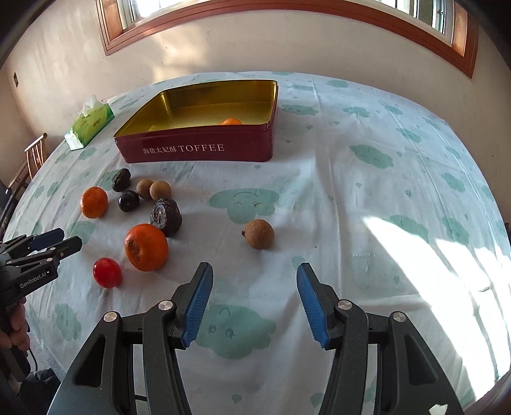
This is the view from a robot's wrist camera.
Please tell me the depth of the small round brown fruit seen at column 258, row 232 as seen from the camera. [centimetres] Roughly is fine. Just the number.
16
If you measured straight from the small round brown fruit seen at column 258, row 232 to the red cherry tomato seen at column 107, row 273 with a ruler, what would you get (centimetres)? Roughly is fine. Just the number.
14
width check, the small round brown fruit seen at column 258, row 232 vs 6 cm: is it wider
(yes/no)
No.
